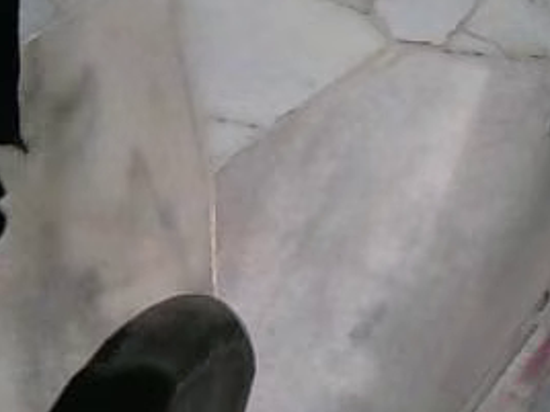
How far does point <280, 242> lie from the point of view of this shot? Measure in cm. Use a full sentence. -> Point <280, 242> appears at a camera distance of 64.2 centimeters.
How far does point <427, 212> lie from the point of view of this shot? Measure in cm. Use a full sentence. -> Point <427, 212> appears at a camera distance of 62.7 centimeters.
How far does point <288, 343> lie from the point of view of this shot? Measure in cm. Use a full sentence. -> Point <288, 343> appears at a camera distance of 63.5 centimeters.
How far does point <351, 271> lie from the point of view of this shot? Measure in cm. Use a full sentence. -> Point <351, 271> appears at a camera distance of 63.2 centimeters.
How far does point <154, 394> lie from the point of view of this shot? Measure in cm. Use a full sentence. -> Point <154, 394> appears at a camera distance of 7.1 centimeters.
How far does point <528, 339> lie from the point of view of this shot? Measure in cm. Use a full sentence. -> Point <528, 339> appears at a camera distance of 36.3 centimeters.
